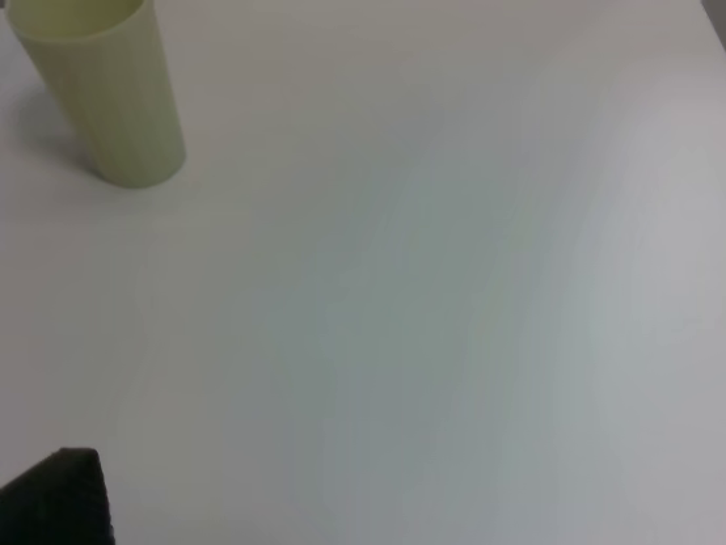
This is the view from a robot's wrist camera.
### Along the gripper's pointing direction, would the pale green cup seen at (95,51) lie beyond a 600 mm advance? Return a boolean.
false

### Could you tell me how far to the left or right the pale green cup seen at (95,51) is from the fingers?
0.130 m left

